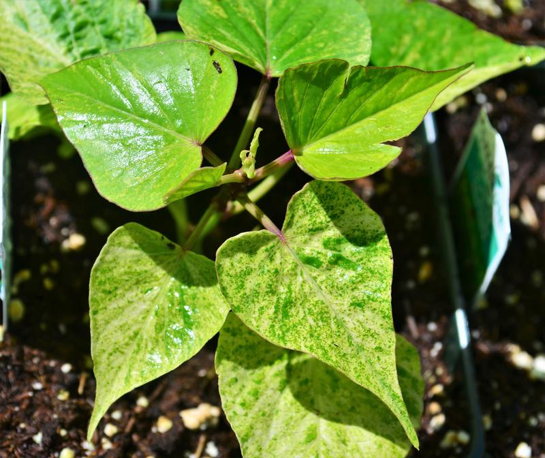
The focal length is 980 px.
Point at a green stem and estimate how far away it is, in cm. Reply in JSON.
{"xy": [249, 123], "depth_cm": 21.8}
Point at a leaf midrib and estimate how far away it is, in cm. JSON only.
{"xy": [377, 114], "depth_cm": 20.0}
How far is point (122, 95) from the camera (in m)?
0.200
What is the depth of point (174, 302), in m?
0.204
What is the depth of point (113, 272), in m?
0.200
